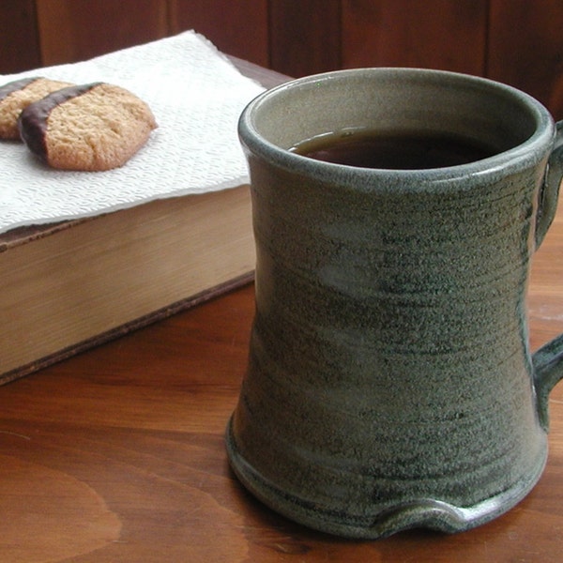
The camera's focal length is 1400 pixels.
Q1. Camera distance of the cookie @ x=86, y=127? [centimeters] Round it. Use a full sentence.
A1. From the viewpoint of this photo, the cookie @ x=86, y=127 is 54 cm away.

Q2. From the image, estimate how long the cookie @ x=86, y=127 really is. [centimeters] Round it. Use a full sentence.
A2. The actual length of the cookie @ x=86, y=127 is close to 5 cm.

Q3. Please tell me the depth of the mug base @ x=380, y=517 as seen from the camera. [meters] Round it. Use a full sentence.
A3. The mug base @ x=380, y=517 has a depth from the camera of 0.41 m.

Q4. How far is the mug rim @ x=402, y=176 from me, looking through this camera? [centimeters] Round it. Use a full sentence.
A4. Relative to the camera, the mug rim @ x=402, y=176 sits at a depth of 36 cm.

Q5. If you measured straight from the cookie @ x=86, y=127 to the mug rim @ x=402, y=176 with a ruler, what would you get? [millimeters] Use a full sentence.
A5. The cookie @ x=86, y=127 and the mug rim @ x=402, y=176 sit about 210 mm from each other.

